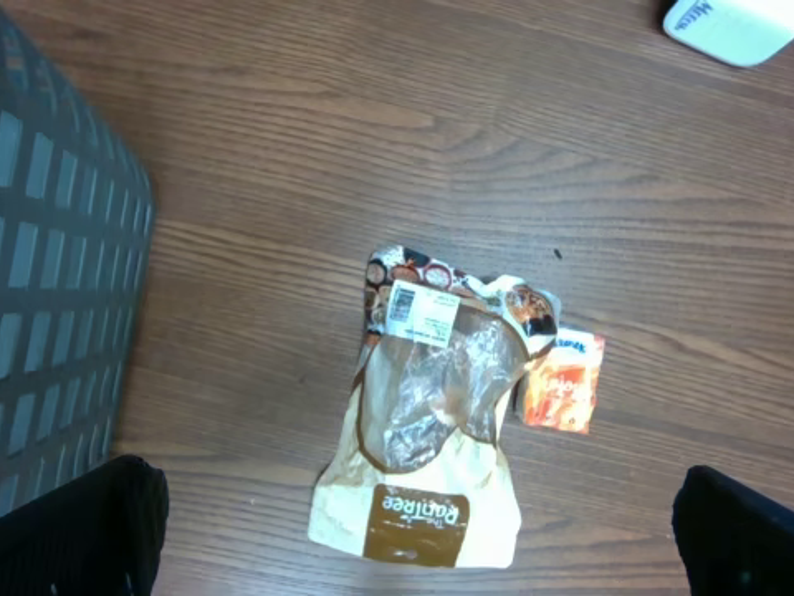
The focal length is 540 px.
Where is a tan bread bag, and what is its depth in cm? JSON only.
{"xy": [416, 502], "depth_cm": 37.4}
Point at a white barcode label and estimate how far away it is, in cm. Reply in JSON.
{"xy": [422, 307], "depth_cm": 37.9}
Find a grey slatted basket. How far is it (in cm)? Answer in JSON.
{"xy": [22, 209], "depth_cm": 21.0}
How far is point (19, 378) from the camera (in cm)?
23.0
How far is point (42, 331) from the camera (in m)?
0.243
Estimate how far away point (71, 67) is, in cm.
38.6
